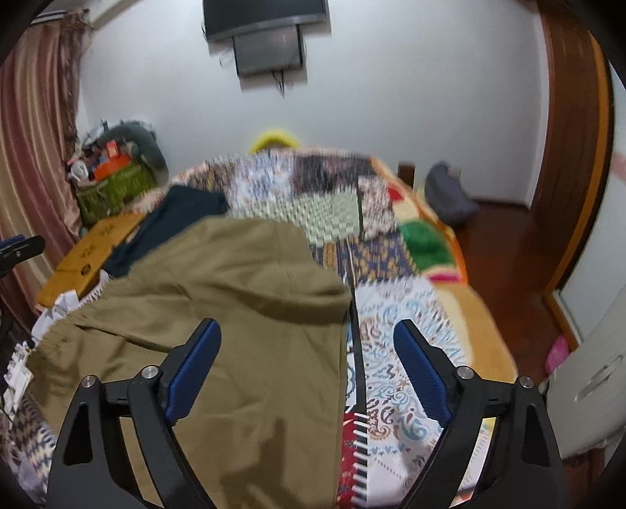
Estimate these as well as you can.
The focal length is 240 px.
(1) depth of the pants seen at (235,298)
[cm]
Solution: Approximately 26.8 cm
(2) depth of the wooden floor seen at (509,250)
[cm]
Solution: Approximately 114.8 cm
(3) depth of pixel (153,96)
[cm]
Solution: Approximately 117.9 cm
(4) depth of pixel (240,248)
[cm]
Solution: Approximately 34.4 cm
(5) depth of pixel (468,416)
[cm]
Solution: Approximately 4.7 cm
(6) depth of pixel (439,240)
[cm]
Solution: Approximately 36.9 cm
